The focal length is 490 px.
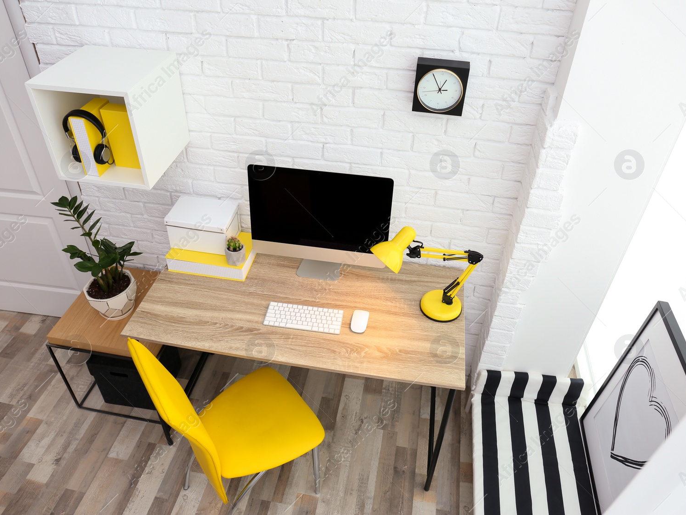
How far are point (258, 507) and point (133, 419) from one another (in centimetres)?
83

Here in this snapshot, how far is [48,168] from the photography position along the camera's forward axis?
2.49 meters

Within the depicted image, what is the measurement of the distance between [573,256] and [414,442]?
1.21 m

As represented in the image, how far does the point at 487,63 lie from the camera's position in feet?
5.87

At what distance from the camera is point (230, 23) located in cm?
187

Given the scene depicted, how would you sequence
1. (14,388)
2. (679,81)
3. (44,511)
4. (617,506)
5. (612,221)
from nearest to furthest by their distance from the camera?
(617,506), (679,81), (612,221), (44,511), (14,388)

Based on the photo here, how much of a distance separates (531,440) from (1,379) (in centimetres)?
282

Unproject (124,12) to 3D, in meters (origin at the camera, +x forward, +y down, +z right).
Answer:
(1.92, -0.95, -0.85)

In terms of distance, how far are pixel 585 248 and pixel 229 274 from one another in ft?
4.96

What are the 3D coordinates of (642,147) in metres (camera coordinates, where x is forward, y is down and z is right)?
(1.69, -0.38, 1.05)

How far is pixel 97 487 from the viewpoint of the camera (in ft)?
7.58

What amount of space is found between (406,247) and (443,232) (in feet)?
1.25

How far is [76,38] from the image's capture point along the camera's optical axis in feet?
6.61

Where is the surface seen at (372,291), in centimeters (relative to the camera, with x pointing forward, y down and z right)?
(218, 15, 13)

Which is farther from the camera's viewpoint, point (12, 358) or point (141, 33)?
point (12, 358)

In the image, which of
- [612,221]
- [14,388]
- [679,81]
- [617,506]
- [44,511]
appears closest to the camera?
[617,506]

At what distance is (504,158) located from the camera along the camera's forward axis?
1980 mm

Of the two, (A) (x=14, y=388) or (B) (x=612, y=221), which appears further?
(A) (x=14, y=388)

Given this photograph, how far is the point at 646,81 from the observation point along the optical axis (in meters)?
1.58

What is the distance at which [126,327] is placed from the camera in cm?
202

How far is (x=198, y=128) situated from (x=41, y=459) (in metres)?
1.76

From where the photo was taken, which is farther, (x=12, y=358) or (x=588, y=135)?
(x=12, y=358)

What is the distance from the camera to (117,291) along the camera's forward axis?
236 centimetres
